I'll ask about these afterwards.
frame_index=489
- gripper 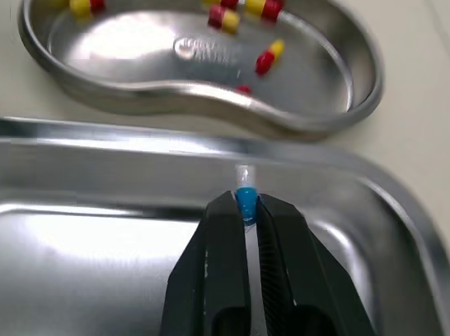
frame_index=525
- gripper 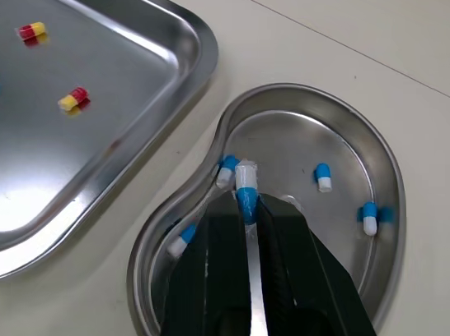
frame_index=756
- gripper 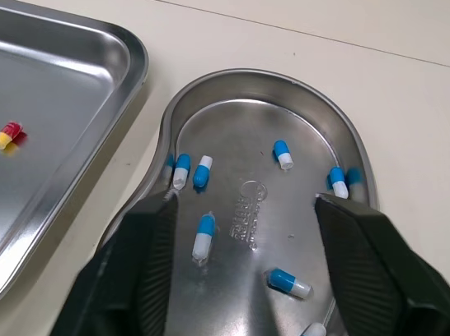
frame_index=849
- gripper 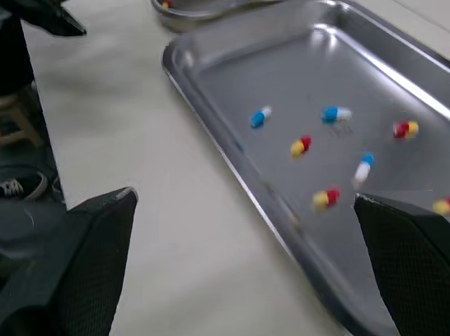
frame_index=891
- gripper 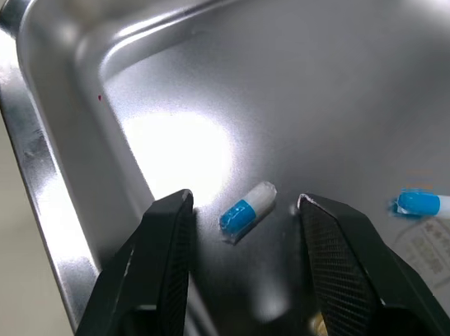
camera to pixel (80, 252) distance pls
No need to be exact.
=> ~0.08 m
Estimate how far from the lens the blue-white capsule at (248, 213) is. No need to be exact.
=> ~0.11 m
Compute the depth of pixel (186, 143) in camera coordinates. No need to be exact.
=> ~0.12 m
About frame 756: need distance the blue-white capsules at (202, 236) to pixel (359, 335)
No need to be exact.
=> ~0.09 m
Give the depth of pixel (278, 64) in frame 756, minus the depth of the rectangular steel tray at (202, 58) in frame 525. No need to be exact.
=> 0.04 m
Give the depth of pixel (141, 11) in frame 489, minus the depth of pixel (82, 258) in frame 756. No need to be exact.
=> 0.04 m
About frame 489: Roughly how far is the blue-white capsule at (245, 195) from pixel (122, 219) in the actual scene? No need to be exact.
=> ~0.05 m
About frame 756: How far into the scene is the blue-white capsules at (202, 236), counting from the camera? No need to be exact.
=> ~0.16 m
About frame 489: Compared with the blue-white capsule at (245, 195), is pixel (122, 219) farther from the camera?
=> yes
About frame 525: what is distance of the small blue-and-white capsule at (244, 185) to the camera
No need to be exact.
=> ~0.11 m
